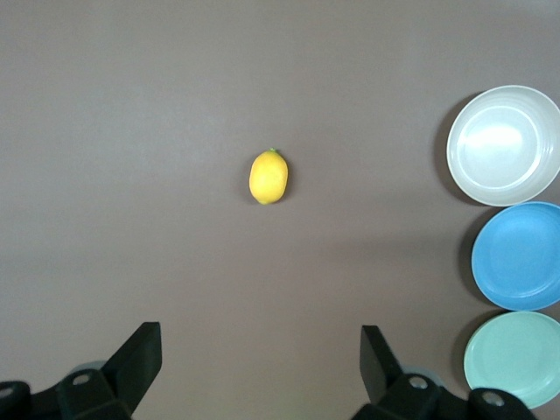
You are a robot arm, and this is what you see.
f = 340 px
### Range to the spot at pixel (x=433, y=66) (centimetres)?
56.6

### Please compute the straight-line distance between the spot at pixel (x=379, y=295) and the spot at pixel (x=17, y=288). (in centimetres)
68.6

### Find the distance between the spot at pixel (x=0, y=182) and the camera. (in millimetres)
608

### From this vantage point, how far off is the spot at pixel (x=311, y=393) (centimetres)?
66.4

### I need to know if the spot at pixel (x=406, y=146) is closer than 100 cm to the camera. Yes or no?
yes

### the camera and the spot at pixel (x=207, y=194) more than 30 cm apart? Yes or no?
yes

